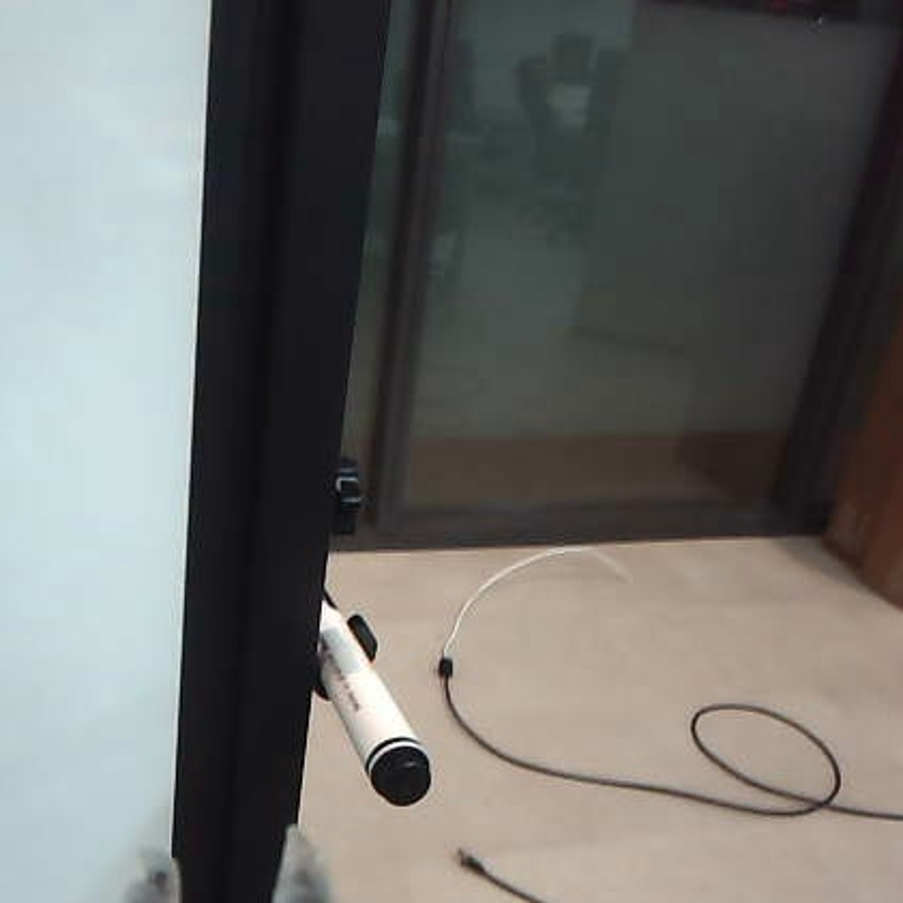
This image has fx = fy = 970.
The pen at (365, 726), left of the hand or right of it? Right
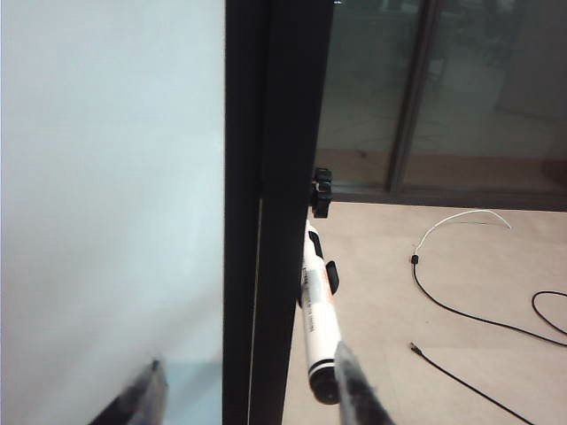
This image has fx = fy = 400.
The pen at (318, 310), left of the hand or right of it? Right
